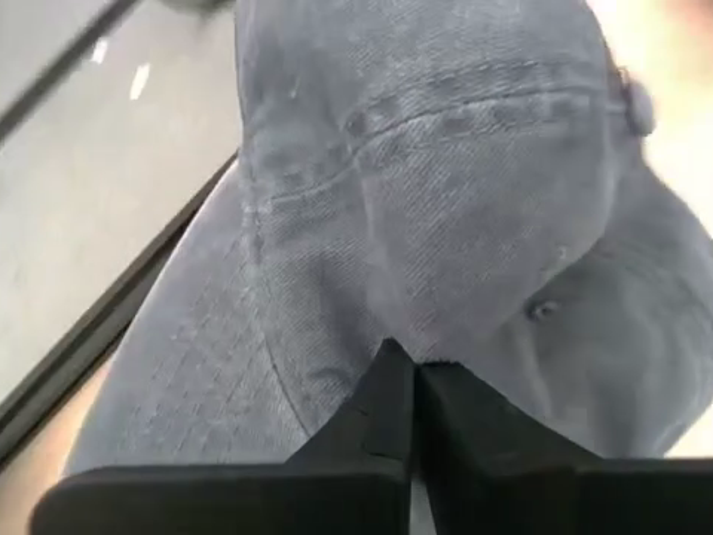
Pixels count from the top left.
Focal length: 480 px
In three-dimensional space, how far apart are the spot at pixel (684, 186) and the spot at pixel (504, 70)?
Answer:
About 21.4 cm, straight-line.
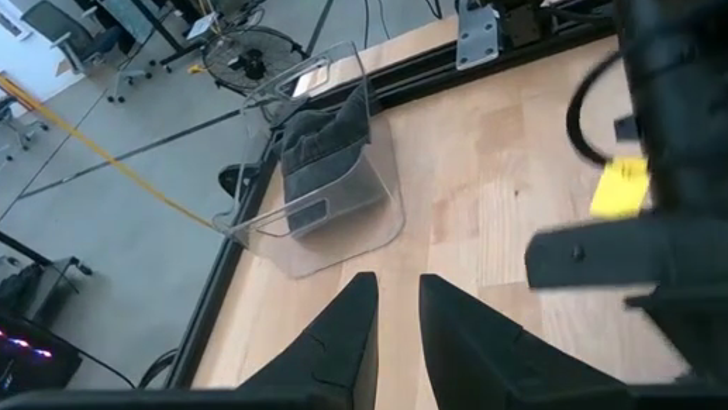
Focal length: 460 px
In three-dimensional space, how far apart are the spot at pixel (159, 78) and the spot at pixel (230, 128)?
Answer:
About 231.0 cm, straight-line.
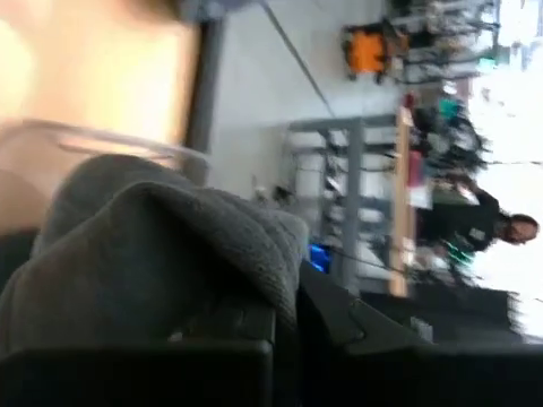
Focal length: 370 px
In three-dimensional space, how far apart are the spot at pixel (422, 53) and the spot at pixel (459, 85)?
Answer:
About 57.7 cm, straight-line.
